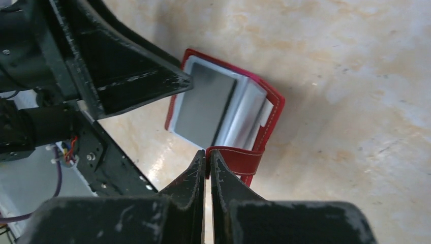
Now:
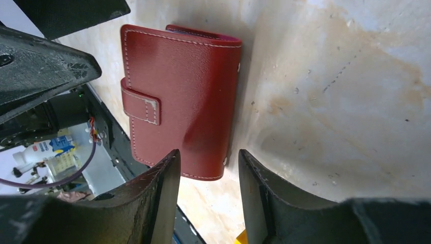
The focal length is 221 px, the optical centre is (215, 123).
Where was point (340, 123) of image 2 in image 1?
[388, 172]
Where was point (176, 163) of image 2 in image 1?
on the gripper
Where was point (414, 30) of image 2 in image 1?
out of view
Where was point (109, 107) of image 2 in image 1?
[108, 129]
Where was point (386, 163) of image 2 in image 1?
[413, 196]
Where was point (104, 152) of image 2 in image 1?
[76, 175]
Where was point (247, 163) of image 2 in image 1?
on the gripper
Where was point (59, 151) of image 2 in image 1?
out of view
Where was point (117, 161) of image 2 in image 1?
[104, 186]
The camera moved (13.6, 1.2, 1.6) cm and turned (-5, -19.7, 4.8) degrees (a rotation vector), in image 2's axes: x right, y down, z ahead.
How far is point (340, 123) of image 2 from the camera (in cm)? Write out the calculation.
Same point in image 1: (388, 172)
Lens distortion: small
Without the rotation = (388, 172) rotated by (5, 19.7, -4.8) degrees = (565, 145)
Disparity in x = 565 - 340 = 225 px
Pixels from centre = 565 - 215 = 350 px
Depth = (focal length × move right - pixels from centre × move ahead) / disparity = (221 × 13.6 - 350 × 1.6) / 225 = (3005.6 - 560) / 225 = 2445.6 / 225 = 10.9 cm
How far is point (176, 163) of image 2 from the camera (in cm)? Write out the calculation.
Same point in image 1: it moves with the camera, so can't triangulate
Depth by eye ≈ 12.5 cm
